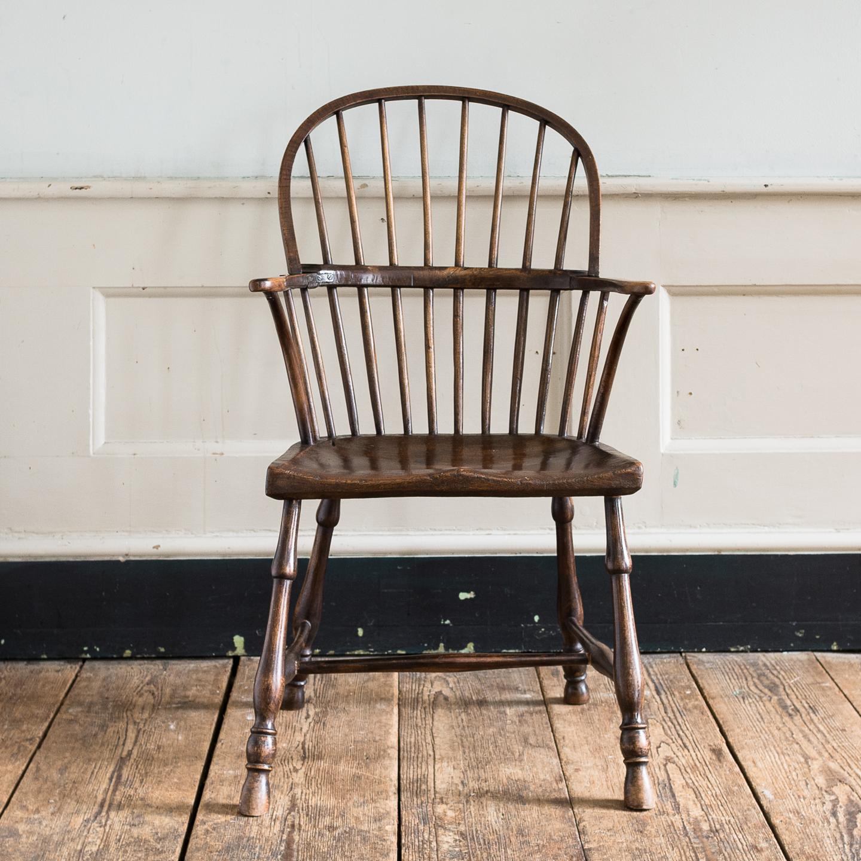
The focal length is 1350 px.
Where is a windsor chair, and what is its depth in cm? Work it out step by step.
Pixel: (436, 448)
Endpoints: (436, 86), (456, 670)
Span in the image = sqrt((456 - 436)^2 + (670 - 86)^2) = 584 px
Physical span: about 76.9 cm
Distance from the camera = focal length * physical span / span in the image = 1350 * 76.9 / 584 = 177.8 cm
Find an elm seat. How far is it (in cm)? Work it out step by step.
Pixel: (452, 467)
Endpoints: (269, 467), (641, 465)
Span in the image = sqrt((641 - 269)^2 + (467 - 465)^2) = 372 px
Physical span: about 44.8 cm
Distance from the camera = focal length * physical span / span in the image = 1350 * 44.8 / 372 = 162.6 cm
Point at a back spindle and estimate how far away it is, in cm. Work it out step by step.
Pixel: (460, 290)
Endpoints: (457, 432), (465, 99)
Span in the image = sqrt((465 - 457)^2 + (432 - 99)^2) = 333 px
Physical span: about 47.7 cm
Distance from the camera = focal length * physical span / span in the image = 1350 * 47.7 / 333 = 193.4 cm
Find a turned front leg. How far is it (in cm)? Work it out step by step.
Pixel: (628, 665)
Endpoints: (612, 497), (641, 809)
Span in the image = sqrt((641 - 612)^2 + (809 - 497)^2) = 313 px
Physical span: about 38.7 cm
Distance from the camera = focal length * physical span / span in the image = 1350 * 38.7 / 313 = 166.9 cm
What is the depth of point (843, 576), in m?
2.116
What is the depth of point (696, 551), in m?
2.114
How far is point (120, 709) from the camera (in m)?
1.910
